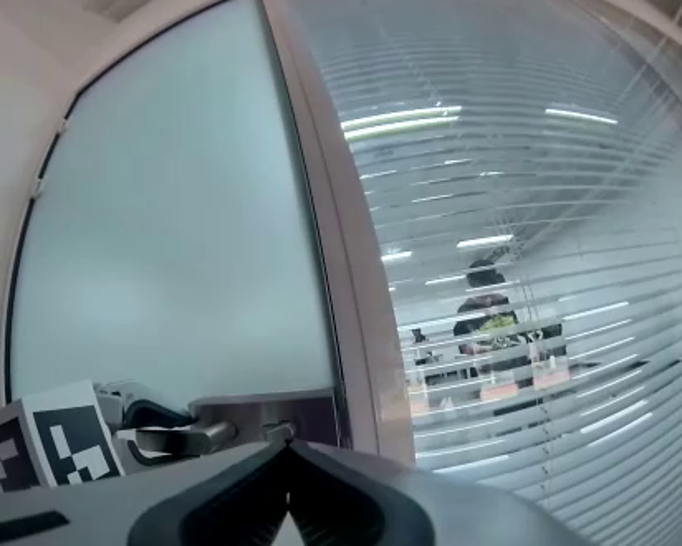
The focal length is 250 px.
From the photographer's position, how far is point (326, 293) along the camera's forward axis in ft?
0.887

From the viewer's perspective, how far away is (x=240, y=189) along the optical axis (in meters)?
0.335

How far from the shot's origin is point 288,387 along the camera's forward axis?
0.243 metres

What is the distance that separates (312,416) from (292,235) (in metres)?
0.204

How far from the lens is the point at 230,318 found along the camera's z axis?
0.903 ft

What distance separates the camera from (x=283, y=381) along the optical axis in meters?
0.246

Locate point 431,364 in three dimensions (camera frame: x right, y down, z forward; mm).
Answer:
(89, 85, 230)

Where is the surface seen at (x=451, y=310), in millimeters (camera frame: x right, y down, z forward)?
(111, 34, 247)

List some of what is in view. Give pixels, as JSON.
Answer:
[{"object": "blinds", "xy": [558, 273]}]

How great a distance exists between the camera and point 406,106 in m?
0.337

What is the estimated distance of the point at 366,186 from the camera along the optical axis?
292 millimetres

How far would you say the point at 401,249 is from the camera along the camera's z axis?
0.876ft

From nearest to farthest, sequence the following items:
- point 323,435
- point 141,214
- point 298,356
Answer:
1. point 323,435
2. point 298,356
3. point 141,214

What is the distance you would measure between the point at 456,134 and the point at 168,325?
0.460 m

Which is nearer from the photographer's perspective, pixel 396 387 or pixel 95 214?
pixel 396 387

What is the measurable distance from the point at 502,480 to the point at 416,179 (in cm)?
33.8

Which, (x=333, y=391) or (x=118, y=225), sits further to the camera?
(x=118, y=225)

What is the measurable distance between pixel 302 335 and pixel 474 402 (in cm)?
18.9
